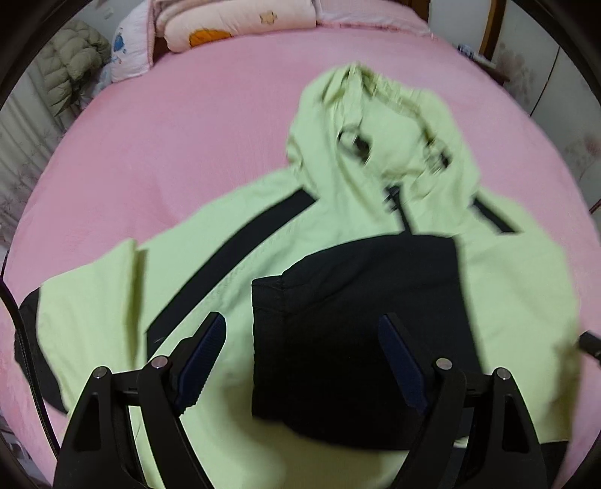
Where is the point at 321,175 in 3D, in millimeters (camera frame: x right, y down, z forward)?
(19, -69, 195)

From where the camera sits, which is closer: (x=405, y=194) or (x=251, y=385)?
(x=251, y=385)

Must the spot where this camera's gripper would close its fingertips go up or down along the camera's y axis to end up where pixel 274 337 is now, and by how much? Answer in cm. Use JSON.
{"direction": "down", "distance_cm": 2.4}

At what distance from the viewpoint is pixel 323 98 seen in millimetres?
227

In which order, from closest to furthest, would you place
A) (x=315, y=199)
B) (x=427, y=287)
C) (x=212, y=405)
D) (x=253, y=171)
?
(x=212, y=405) → (x=427, y=287) → (x=315, y=199) → (x=253, y=171)

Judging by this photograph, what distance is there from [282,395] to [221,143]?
0.29 meters

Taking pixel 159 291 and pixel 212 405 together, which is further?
pixel 159 291

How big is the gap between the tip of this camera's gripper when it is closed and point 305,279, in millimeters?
38

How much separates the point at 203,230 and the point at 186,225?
0.088ft

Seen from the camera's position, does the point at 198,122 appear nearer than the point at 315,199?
No

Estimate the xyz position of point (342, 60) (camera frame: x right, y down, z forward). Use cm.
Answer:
(9.9, -45.1, 39.2)

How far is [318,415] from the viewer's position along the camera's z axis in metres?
0.12

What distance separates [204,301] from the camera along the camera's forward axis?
16.6 cm

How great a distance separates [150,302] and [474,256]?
312 mm

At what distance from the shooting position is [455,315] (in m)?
0.16

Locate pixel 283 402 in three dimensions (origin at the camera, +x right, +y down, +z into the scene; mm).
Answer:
(-11, 100, 131)

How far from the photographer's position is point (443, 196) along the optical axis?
19.5 cm

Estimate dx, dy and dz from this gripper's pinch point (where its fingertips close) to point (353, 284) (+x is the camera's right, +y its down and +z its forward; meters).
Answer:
(0.038, -0.012, 0.030)

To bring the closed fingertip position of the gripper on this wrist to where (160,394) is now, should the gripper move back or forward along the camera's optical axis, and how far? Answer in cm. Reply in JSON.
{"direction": "back", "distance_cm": 7.9}

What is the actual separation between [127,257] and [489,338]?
362 millimetres

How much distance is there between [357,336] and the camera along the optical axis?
146 millimetres

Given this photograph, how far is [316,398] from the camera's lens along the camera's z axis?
129 mm

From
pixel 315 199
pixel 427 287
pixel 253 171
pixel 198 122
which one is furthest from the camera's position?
pixel 198 122

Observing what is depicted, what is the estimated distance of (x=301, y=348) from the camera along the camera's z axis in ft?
0.48

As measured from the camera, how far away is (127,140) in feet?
0.98

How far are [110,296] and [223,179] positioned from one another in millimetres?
173

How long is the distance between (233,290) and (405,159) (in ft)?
0.69
